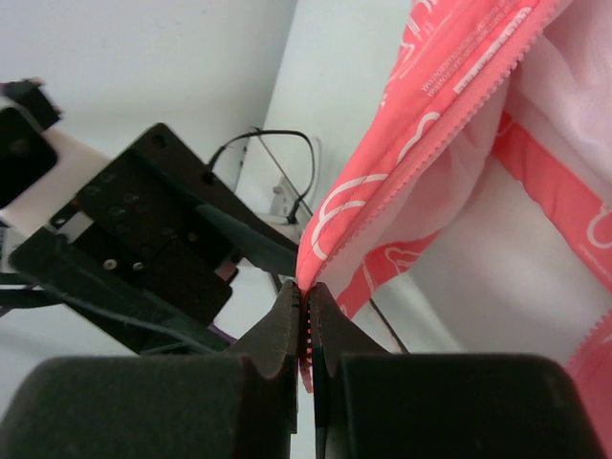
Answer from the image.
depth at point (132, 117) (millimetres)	670
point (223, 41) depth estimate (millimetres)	646
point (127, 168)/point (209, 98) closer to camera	point (127, 168)
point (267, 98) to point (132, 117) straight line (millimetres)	243
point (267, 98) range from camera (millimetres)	717
